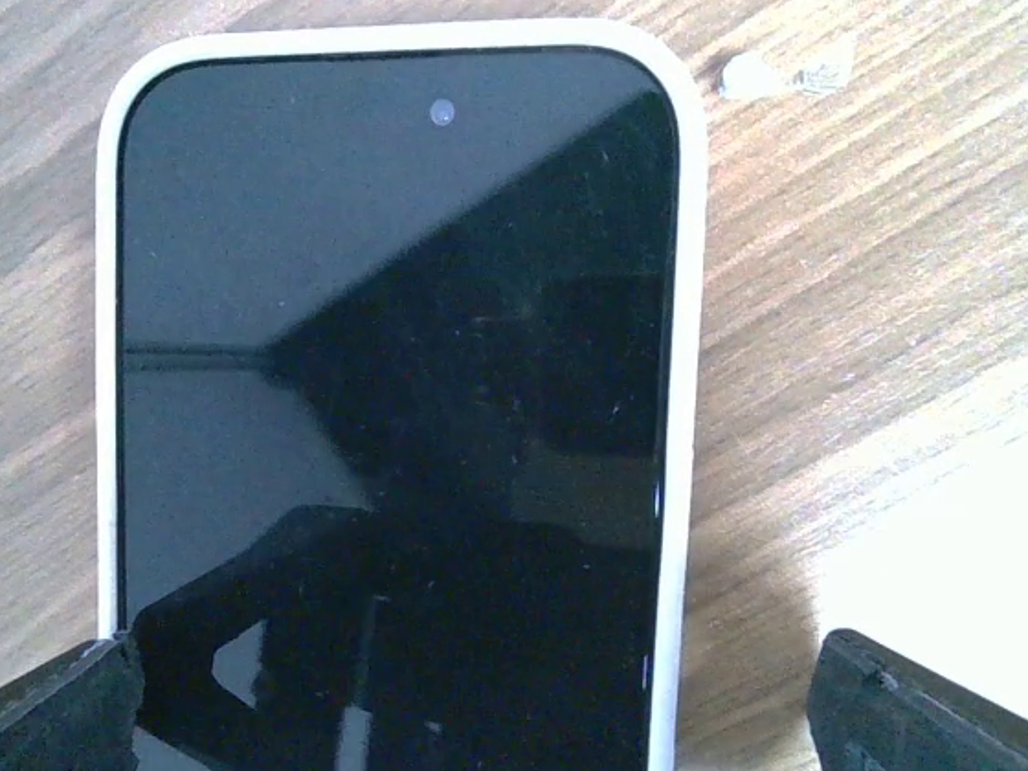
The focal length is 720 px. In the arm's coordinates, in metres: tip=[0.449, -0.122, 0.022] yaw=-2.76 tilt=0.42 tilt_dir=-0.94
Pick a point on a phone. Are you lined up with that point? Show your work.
Phone: at (395, 434)
Where the gripper would land: (472, 673)
Offset right in the image ~ -0.009 m
Offset up in the image ~ 0.033 m
Image right, in the arm's axes = (cos(yaw), sin(yaw)) = (cos(-2.76), sin(-2.76)) = (-0.928, -0.372)
Image up, in the arm's axes = (-sin(yaw), cos(yaw)) = (0.372, -0.928)
Move = offset right * image right + offset up * image up = -0.009 * (-0.928, -0.372) + 0.033 * (0.372, -0.928) = (0.021, -0.027) m
New position = tip + move = (0.449, -0.122) + (0.021, -0.027) = (0.470, -0.149) m
Length of the move = sqrt(0.021**2 + (-0.027)**2) = 0.034 m
Lined up (within 0.02 m)? 0.034 >= 0.02, so no
